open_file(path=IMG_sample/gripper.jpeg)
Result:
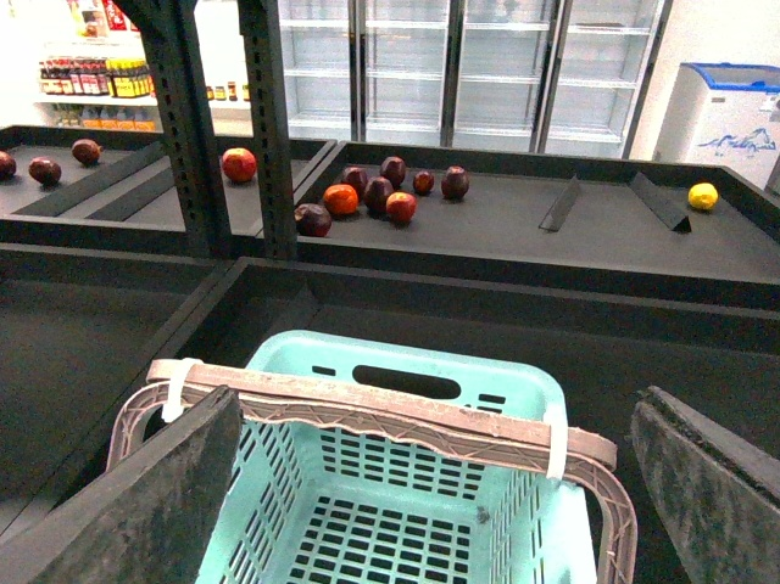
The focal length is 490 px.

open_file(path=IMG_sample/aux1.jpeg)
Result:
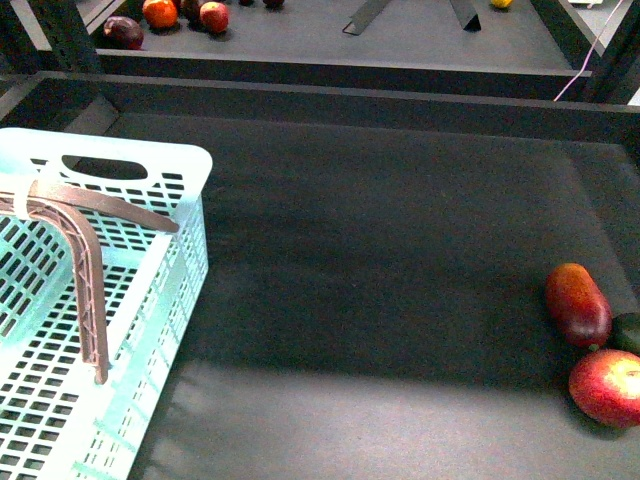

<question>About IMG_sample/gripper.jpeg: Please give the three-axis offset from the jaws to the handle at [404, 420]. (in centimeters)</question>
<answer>left 0.1 / down 11.1 / forward 10.8</answer>
